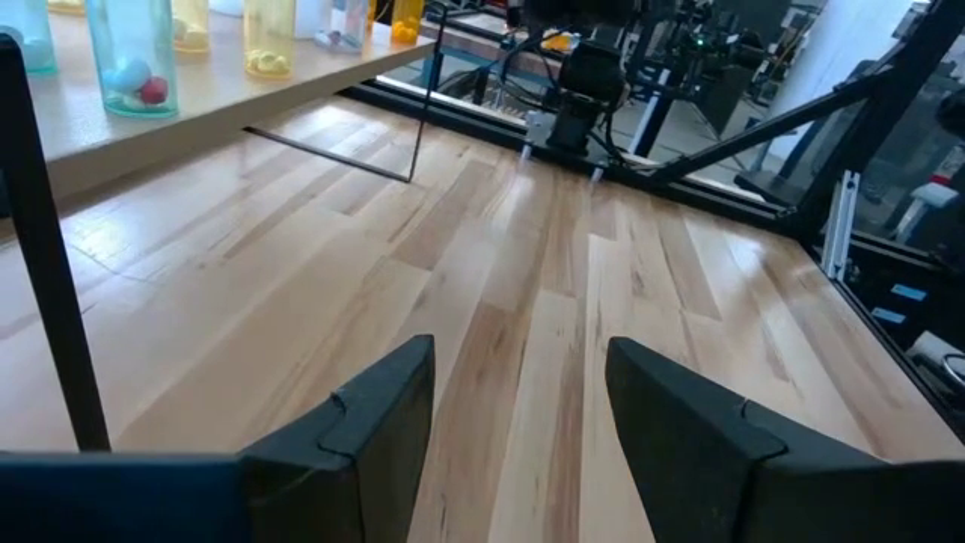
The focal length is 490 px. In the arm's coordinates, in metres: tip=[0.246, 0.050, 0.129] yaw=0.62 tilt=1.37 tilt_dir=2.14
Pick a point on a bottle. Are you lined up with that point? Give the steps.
Bottle: pixel (131, 32)
Going straight down, the gripper lands: below the image
Offset right in the image ≈ -0.139 m
Offset up in the image ≈ 0.096 m
Image right, in the arm's axes = (cos(yaw), sin(yaw)) = (cos(0.62), sin(0.62)) = (0.814, 0.581)
Image up, in the arm's axes = (-sin(yaw), cos(yaw)) = (-0.581, 0.814)
Move = offset right × image right + offset up × image up = -0.139 × (0.814, 0.581) + 0.096 × (-0.581, 0.814) = (-0.169, -0.003) m
Target = tip + move = (0.246, 0.050) + (-0.169, -0.003) = (0.077, 0.047) m
Length of the move = √((-0.169)² + (-0.003)²) = 0.169 m
Lined up (within 0.02 m)? 0.169 ≥ 0.02, so no
